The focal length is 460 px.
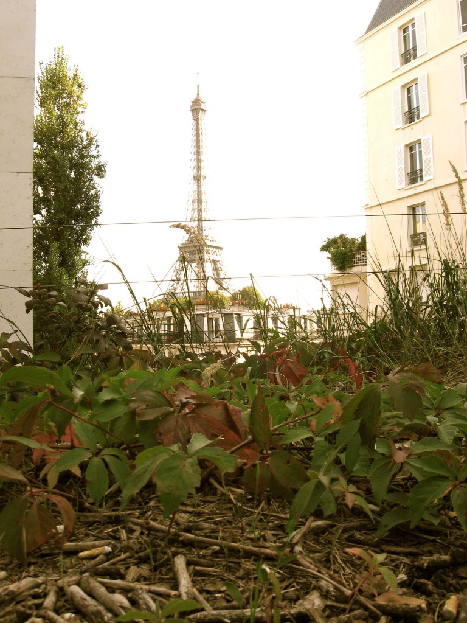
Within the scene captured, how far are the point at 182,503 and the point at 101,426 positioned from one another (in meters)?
0.16

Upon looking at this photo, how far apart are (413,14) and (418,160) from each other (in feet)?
14.4

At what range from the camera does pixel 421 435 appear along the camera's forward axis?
80cm

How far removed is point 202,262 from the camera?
1.83 metres

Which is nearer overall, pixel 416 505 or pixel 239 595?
pixel 239 595

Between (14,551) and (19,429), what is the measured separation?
0.47ft

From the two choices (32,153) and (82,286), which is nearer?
(82,286)

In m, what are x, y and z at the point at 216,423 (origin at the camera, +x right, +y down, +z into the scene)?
(-0.02, 0.15, 0.63)

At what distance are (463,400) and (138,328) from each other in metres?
1.29

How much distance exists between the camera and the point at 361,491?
2.08ft

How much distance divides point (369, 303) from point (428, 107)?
13.9 metres

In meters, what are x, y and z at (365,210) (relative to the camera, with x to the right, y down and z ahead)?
(4.39, -3.36, 15.41)

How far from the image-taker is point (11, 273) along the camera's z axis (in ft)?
7.89

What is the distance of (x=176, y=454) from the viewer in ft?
1.62

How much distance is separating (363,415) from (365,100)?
17296mm

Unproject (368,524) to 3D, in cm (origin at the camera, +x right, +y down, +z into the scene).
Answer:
(18, 28, 60)

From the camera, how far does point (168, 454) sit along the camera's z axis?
0.52m

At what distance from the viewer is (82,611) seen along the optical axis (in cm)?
42

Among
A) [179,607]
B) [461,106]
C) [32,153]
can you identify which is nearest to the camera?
[179,607]

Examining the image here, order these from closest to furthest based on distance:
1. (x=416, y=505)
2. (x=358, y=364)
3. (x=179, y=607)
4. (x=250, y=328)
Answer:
(x=179, y=607)
(x=416, y=505)
(x=358, y=364)
(x=250, y=328)

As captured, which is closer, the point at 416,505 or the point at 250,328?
the point at 416,505

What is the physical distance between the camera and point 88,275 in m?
2.14

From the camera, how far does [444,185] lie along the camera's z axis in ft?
43.7
